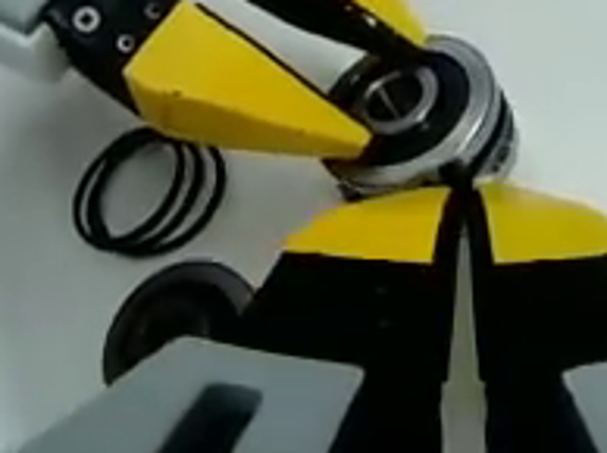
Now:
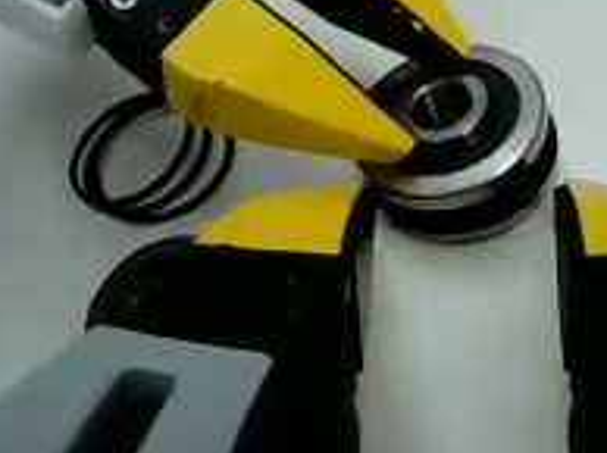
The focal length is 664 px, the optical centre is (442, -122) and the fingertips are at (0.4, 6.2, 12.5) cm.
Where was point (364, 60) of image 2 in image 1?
[323, 60]
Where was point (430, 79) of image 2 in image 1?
[384, 72]
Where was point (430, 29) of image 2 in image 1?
[383, 24]
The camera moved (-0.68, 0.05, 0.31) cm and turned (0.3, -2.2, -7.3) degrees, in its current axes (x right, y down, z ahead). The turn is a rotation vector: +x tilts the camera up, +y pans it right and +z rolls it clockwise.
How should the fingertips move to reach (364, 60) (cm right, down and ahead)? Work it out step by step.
In image 1: (323, 60)
Lens distortion: too large to triangulate
Estimated depth ~ 18.2 cm
Right of the camera ~ -2.2 cm
Down from the camera ~ 5.2 cm
From the fingertips = (right, down, depth) - fingertips = (-2.2, 5.2, 18.2) - (0.4, 6.2, 12.5) = (-2.6, -1.0, 5.7) cm
Between the fingers? no
